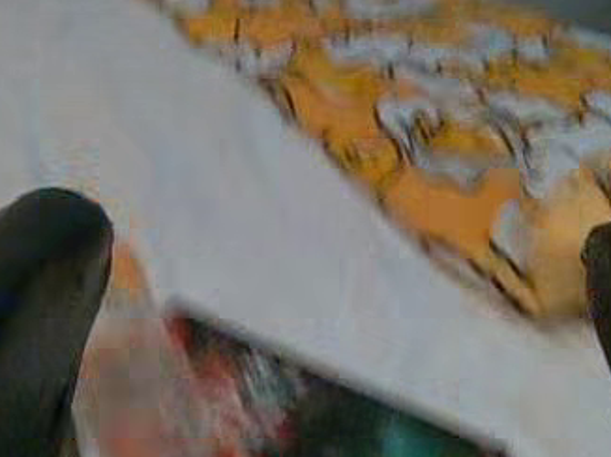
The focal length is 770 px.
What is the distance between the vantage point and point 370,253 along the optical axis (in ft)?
1.82

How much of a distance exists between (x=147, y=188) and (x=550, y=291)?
11.88 inches

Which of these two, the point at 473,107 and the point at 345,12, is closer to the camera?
the point at 473,107

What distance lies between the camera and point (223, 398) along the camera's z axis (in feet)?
1.26

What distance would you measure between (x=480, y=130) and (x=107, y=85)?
1.245 ft

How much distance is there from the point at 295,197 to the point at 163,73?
0.29 meters

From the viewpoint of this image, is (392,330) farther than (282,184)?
No

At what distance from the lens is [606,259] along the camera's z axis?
0.10m

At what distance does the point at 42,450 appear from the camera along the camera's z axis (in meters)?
0.08

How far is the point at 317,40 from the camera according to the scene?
0.98 metres

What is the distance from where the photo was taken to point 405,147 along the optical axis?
2.300ft

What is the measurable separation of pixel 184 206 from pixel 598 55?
826 millimetres

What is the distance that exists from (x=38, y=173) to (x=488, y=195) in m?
0.36

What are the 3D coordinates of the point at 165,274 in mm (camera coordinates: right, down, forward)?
(-89, 29, 491)

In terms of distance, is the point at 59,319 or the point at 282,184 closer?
the point at 59,319

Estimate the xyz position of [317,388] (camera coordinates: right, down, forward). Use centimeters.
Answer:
(0.6, 8.1, 40.1)

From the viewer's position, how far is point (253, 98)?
2.624 feet

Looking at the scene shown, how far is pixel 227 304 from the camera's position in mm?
473

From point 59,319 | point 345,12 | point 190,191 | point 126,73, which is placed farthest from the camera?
point 345,12

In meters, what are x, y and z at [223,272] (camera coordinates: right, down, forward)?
(-0.053, 0.028, 0.504)

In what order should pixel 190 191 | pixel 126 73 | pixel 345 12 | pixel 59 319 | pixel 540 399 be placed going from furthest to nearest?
1. pixel 345 12
2. pixel 126 73
3. pixel 190 191
4. pixel 540 399
5. pixel 59 319

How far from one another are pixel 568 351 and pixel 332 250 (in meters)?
0.17

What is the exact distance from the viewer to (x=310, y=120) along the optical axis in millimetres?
744
